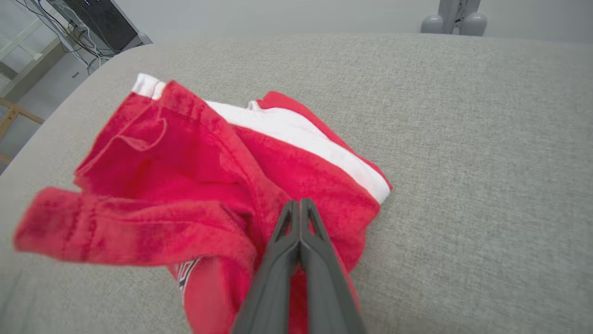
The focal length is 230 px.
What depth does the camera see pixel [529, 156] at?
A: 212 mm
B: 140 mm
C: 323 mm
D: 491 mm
B

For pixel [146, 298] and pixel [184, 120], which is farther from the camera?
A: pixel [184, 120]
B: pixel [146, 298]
B

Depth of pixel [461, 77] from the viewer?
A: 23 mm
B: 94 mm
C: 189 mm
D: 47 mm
C

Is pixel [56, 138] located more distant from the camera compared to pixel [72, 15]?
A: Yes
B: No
B

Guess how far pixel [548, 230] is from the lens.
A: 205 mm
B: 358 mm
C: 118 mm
C

